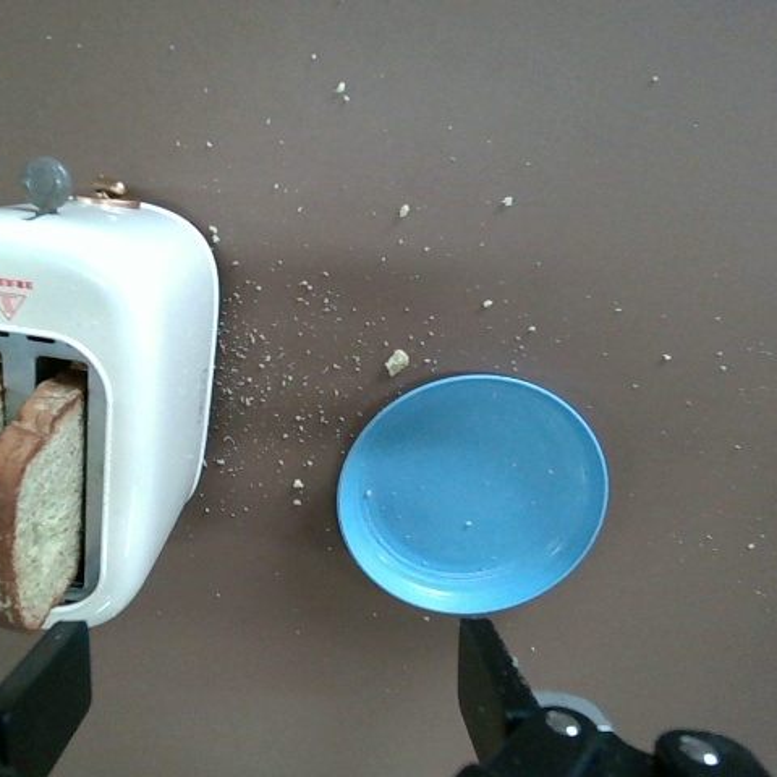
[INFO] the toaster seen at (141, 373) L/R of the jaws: left
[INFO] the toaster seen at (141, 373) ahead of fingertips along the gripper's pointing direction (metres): 0.14
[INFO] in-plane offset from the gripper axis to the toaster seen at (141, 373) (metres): left: 0.07, up: 0.06
